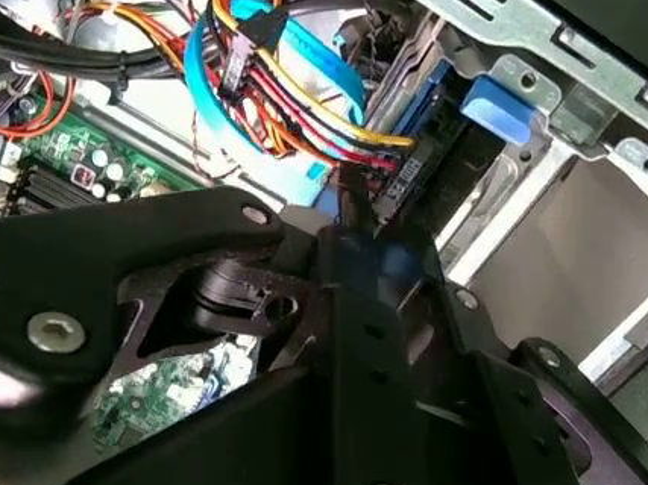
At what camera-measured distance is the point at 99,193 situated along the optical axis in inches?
12.09

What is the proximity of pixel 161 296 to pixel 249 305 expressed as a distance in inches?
0.75

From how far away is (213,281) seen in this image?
10.7cm

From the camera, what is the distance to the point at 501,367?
99 mm

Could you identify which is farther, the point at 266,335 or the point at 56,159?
the point at 56,159

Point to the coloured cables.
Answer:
(298,94)

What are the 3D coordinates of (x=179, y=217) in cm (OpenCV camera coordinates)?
(-2.4, -0.4, 10.1)

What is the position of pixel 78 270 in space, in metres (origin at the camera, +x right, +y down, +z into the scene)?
(-0.032, 0.004, 0.080)

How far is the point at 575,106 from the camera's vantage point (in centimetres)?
13.8

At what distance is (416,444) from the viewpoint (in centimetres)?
7.3

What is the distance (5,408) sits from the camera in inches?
2.59

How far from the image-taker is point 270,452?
0.239 feet

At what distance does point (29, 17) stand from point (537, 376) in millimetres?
233

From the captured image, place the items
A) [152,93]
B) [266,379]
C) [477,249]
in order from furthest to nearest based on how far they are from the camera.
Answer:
[152,93], [477,249], [266,379]

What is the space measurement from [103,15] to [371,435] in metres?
0.218

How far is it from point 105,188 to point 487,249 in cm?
22.0

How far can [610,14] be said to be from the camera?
11.4 centimetres

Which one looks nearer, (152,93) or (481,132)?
(481,132)
